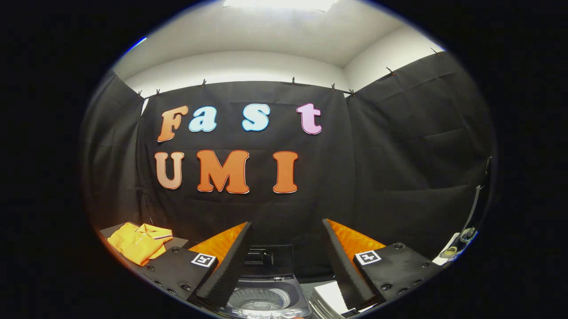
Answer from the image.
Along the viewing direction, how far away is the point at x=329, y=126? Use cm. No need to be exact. About 108 cm.
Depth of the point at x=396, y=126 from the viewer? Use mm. About 744 mm.
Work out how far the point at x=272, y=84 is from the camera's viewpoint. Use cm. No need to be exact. About 103 cm.
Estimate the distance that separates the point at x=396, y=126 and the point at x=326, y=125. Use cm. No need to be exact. About 56 cm.
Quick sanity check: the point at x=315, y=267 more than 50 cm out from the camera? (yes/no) Yes.
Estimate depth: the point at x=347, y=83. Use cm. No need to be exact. About 152 cm.
